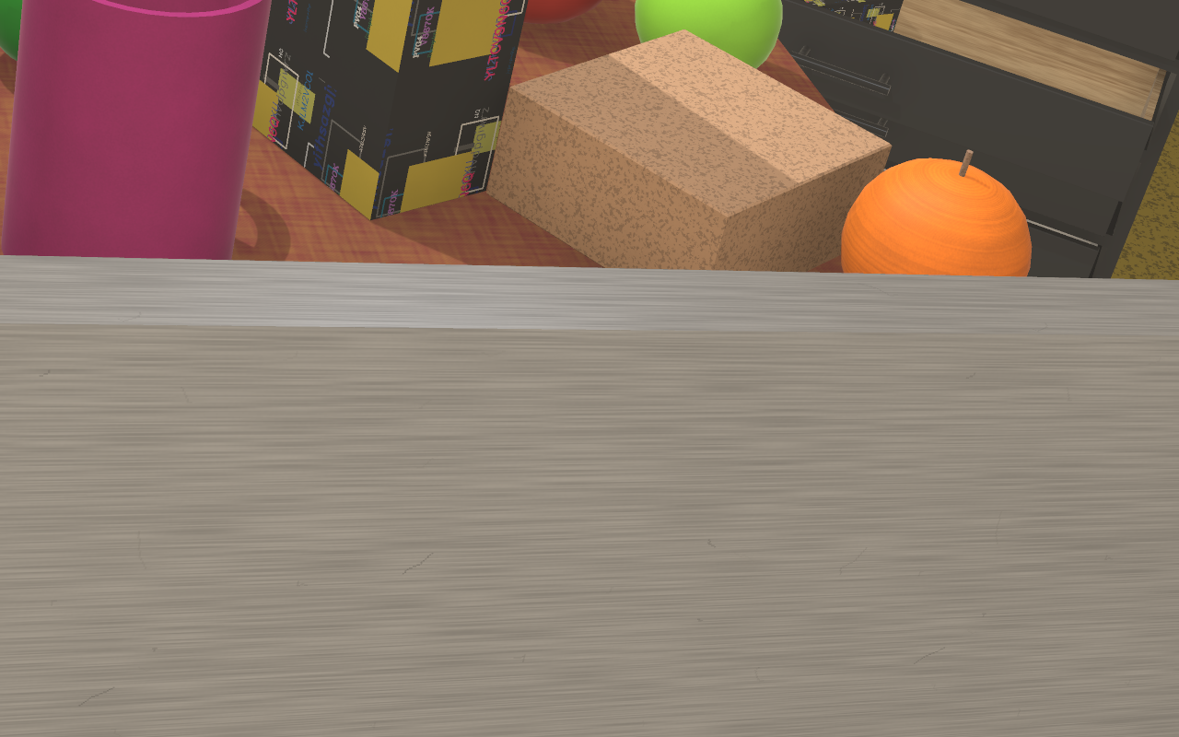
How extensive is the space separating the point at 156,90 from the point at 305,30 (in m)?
0.142

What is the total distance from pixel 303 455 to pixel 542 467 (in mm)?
45

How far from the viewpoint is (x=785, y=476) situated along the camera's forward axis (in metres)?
0.429

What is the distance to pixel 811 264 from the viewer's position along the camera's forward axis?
0.898m

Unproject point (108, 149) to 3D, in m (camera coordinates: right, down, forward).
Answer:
(-0.156, -0.071, 0.735)

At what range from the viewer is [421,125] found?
84.8cm

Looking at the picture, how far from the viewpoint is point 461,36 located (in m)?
0.836

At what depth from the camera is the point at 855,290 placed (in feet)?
1.397

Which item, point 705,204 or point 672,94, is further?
point 672,94

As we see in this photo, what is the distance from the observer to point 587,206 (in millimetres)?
862

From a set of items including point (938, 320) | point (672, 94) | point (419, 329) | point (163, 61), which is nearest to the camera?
point (419, 329)

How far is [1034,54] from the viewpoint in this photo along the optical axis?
2.468 meters

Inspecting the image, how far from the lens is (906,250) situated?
834 millimetres

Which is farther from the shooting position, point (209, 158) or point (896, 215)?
point (896, 215)

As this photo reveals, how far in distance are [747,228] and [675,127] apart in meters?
0.057

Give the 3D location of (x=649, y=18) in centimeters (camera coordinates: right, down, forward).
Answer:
(2.6, -15.3, 99.4)

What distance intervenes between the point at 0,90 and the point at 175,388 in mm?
540

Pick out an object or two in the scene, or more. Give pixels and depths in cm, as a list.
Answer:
- box [682,161]: 84.7 cm
